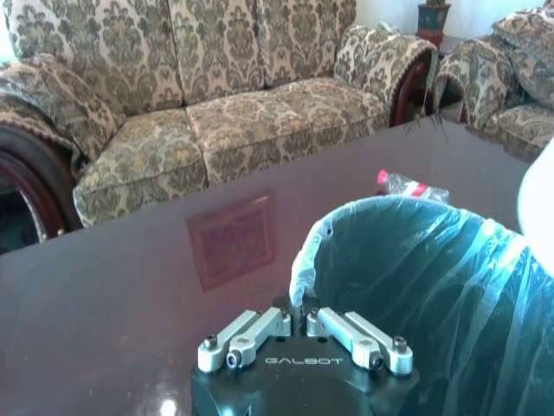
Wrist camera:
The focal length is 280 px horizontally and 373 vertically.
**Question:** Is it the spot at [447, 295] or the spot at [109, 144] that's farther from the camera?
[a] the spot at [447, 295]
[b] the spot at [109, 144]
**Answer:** b

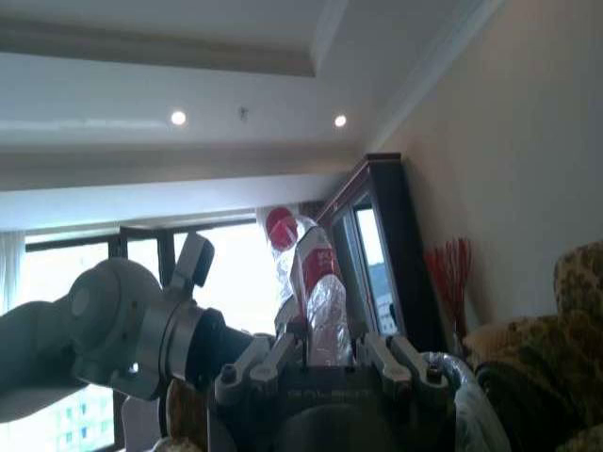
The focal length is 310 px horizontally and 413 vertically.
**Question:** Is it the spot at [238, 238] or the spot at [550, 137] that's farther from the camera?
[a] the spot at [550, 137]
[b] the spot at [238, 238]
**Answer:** b

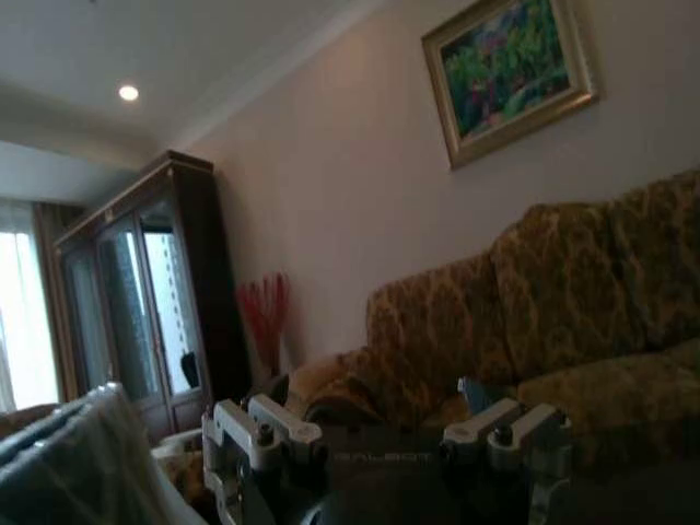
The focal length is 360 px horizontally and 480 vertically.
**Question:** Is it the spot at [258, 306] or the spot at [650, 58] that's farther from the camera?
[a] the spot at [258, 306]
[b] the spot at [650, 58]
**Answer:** a

